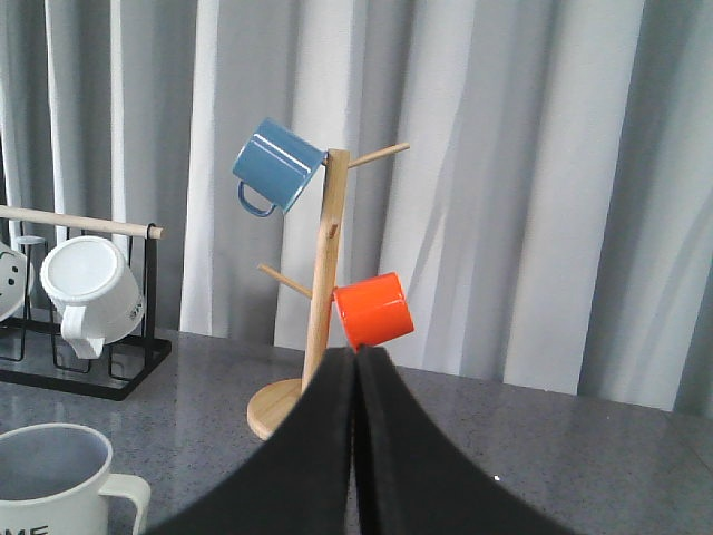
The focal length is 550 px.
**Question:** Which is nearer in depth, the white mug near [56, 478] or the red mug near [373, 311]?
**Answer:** The white mug, I think.

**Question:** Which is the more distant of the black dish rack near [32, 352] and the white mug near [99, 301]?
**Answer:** I think the black dish rack.

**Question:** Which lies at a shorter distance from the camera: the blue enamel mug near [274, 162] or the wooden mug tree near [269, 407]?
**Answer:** It's the blue enamel mug.

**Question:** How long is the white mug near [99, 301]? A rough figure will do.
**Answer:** It measures roughly 11 centimeters.

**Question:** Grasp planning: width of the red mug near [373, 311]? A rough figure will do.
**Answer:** Roughly 7 centimeters.

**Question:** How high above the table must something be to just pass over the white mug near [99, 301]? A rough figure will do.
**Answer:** It reaches 16 centimeters.

